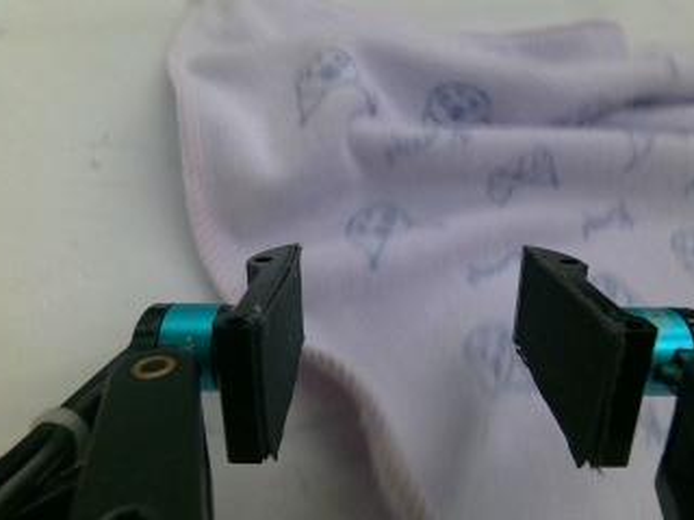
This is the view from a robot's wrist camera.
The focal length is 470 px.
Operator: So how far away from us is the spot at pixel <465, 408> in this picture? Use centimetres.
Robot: 10.0
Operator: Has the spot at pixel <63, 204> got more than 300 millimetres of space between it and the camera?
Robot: no
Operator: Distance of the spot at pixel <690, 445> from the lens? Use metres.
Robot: 0.063
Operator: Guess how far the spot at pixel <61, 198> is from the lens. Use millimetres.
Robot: 136
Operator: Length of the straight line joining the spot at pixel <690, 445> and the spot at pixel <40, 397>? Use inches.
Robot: 4.8
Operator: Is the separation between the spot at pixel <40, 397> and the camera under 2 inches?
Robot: no
